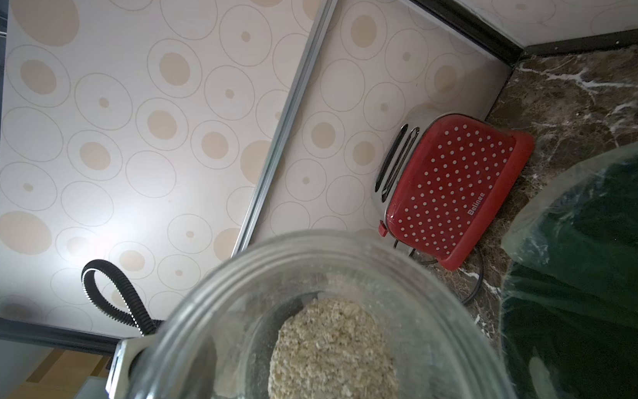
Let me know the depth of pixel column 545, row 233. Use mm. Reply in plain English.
Pixel column 545, row 233 sits about 183 mm away.
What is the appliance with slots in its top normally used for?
Toasting bread
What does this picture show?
A tilted view of a kitchen counter with a red polka-dot toaster against a circle-patterned wall, a green plastic bag, and a clear container holding a beige, grainy substance in the foreground.
